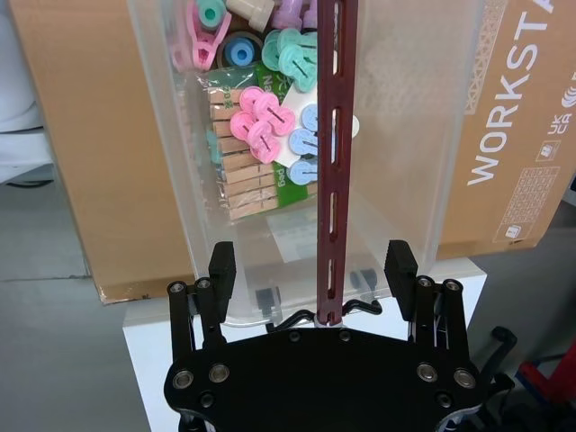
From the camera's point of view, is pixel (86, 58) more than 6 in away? yes
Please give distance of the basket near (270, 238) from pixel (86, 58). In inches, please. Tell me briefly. Measured point to point, the basket near (270, 238) and pixel (86, 58) are 9.2 in apart.
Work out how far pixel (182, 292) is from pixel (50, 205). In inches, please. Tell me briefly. The distance separating pixel (182, 292) and pixel (50, 205) is roughly 35.4 in.
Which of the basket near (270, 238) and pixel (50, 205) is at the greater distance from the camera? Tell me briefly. Of the two, the basket near (270, 238) and pixel (50, 205), the farther is pixel (50, 205).
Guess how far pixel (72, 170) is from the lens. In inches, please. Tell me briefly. Along the camera's viewing axis, pixel (72, 170) is 14.0 in out.
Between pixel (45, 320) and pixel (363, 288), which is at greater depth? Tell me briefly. Of pixel (45, 320) and pixel (363, 288), the more remote from the camera is pixel (45, 320).
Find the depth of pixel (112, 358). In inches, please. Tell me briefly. Pixel (112, 358) sits 44.9 in from the camera.
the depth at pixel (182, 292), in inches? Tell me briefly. Pixel (182, 292) sits 5.9 in from the camera.
